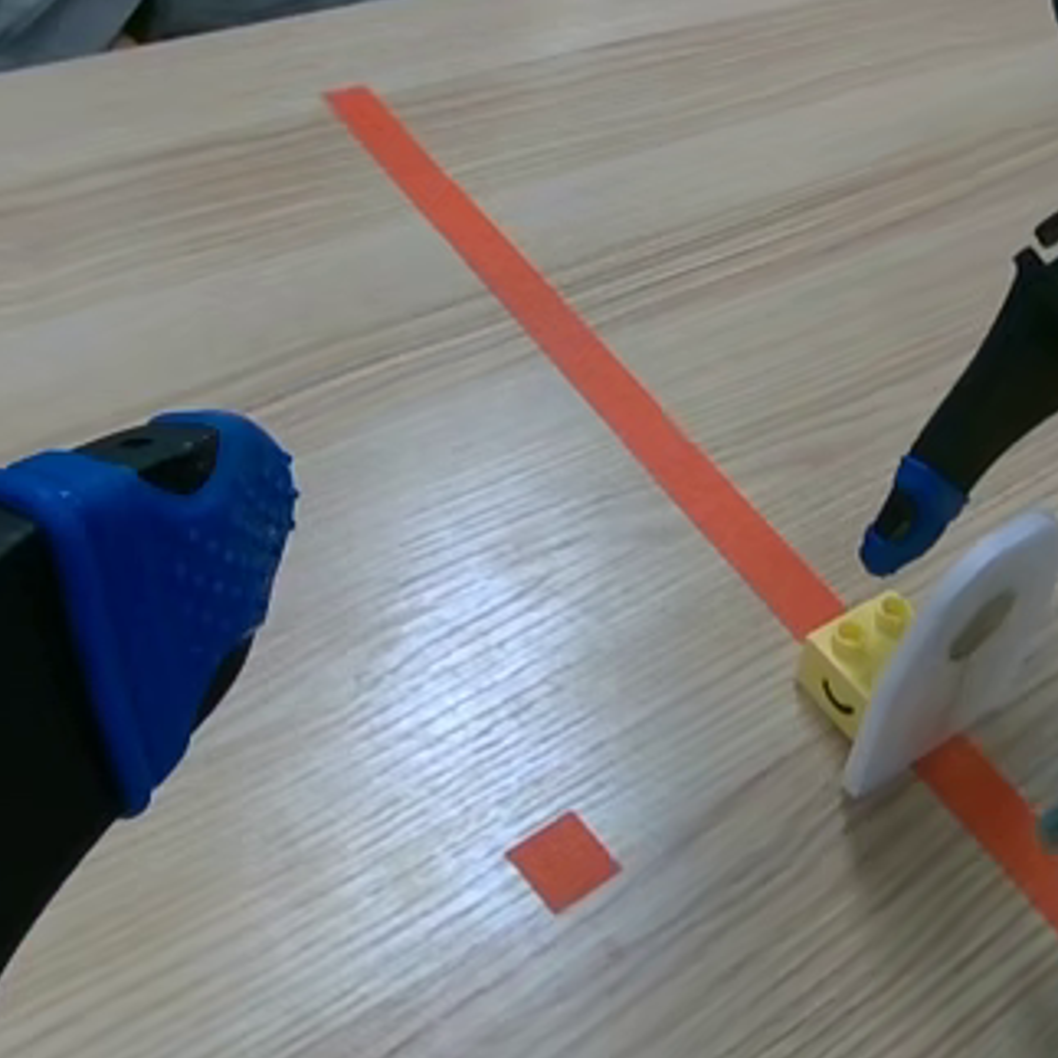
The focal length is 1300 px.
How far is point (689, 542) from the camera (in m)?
0.383
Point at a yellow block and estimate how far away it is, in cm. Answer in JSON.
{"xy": [840, 666], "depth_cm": 33.5}
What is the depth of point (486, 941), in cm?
29.1
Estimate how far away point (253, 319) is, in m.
0.424
